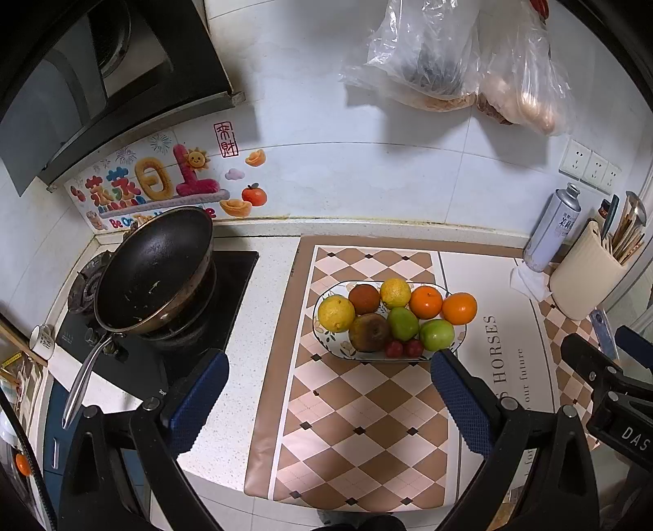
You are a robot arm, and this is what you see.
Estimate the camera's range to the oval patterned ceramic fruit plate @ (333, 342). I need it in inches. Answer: Approx. 16.5 in
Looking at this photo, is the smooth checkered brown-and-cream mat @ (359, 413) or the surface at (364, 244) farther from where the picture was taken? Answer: The surface at (364, 244)
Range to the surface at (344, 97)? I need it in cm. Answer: Approx. 35.2 cm
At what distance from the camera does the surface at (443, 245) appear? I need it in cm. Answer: Approx. 56.4 cm
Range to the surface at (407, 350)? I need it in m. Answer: Approx. 0.376 m
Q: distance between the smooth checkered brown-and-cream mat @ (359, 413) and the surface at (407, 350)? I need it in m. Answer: Approx. 0.127 m
